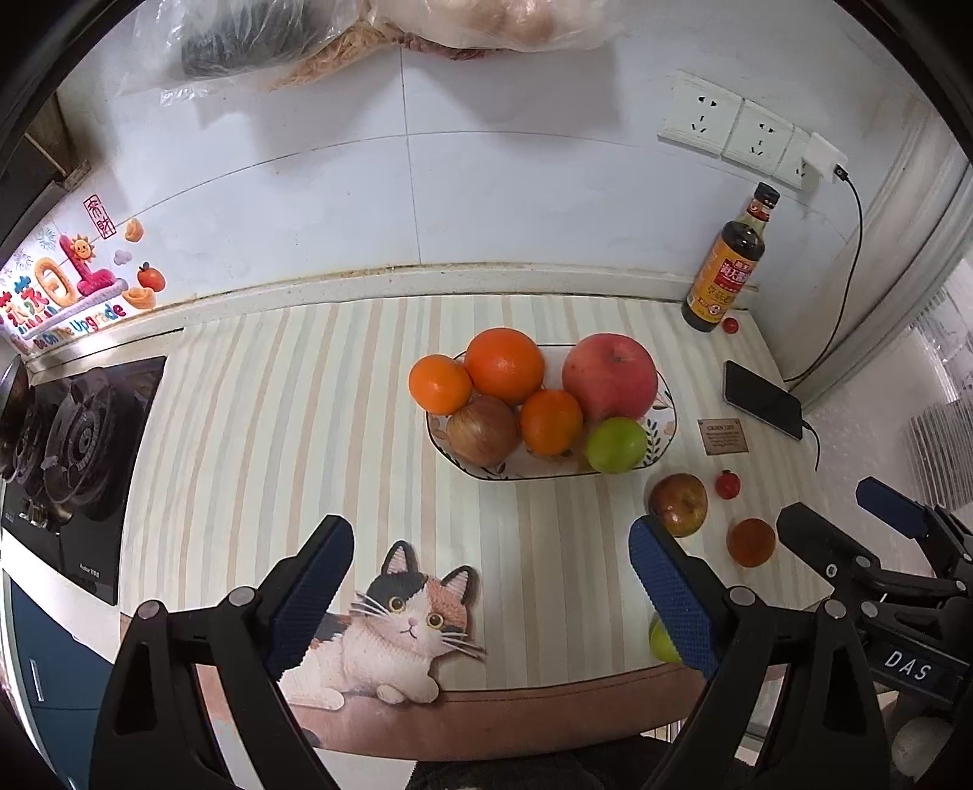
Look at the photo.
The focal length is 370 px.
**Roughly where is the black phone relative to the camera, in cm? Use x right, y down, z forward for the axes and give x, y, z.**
(36.3, -2.7, 42.2)

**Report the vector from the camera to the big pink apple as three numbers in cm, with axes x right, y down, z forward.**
(11.2, -3.8, 33.4)

